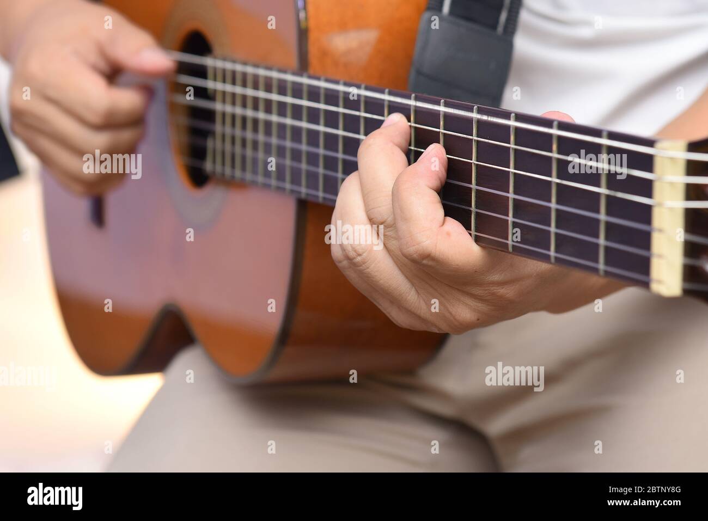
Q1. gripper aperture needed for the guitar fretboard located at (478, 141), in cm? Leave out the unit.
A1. 4.6

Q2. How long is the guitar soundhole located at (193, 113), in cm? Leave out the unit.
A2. 8.9

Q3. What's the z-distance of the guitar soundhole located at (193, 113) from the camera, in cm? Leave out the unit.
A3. 71.4

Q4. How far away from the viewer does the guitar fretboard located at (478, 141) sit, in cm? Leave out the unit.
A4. 50.3

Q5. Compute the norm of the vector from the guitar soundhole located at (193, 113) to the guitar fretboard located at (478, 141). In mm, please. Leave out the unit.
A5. 257

